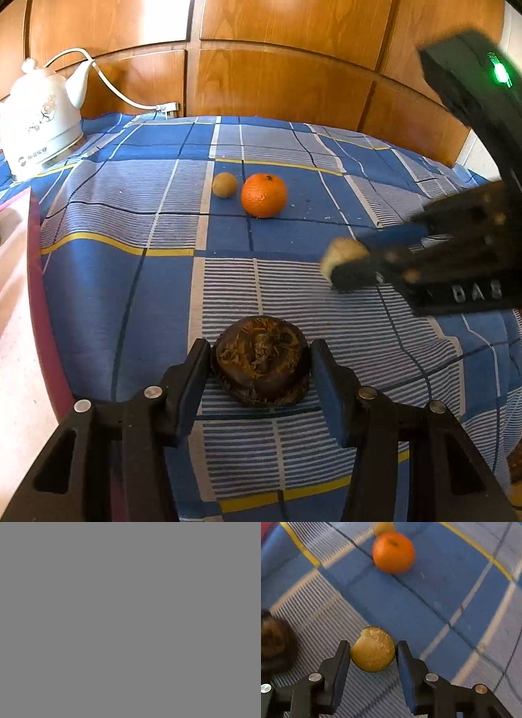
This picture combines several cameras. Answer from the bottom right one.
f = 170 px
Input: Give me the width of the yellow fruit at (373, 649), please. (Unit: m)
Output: Approx. 0.029 meters
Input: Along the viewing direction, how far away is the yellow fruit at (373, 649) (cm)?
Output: Approx. 11.0 centimeters
